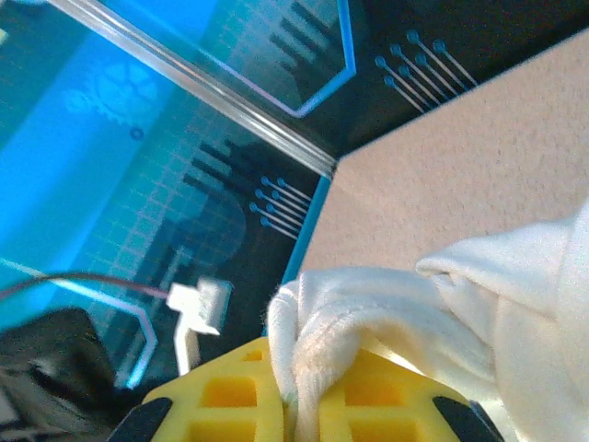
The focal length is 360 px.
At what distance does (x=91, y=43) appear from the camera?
0.73 metres

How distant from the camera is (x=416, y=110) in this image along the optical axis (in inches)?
26.81

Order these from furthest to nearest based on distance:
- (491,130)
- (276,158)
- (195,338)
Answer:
(276,158)
(491,130)
(195,338)

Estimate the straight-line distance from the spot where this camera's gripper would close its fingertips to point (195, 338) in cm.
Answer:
21.2

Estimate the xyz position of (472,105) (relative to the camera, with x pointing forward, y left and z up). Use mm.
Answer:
(550, -272, 183)

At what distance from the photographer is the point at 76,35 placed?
71.7cm

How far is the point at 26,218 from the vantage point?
2.094 ft

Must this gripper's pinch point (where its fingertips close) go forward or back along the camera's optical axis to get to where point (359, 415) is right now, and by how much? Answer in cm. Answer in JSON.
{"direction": "back", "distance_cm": 3.5}

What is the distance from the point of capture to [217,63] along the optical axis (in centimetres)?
75.9

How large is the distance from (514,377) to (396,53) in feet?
1.93

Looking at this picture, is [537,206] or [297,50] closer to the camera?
[537,206]

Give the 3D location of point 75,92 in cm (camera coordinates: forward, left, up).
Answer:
(70.3, 43.4, 26.1)

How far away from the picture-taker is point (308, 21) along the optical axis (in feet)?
1.94

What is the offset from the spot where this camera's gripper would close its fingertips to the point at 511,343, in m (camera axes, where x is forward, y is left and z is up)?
(0.014, -0.063, -0.001)

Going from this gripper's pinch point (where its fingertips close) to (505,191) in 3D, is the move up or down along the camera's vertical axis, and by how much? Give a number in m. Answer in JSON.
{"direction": "up", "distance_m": 0.074}

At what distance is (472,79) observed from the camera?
1.892ft

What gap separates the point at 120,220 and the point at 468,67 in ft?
2.24

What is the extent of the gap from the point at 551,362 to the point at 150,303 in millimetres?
722

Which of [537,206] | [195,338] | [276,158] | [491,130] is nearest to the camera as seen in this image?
[195,338]

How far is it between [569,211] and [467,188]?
14.0 cm

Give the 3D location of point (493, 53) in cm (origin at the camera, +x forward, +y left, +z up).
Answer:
(52.7, -29.3, 25.3)

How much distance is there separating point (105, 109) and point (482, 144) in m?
0.69

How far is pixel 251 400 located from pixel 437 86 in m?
0.66

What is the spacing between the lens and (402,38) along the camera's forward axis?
1.827 ft

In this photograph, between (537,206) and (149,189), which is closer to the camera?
(537,206)

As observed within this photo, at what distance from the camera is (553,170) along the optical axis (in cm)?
38.2

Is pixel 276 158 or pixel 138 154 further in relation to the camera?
pixel 276 158
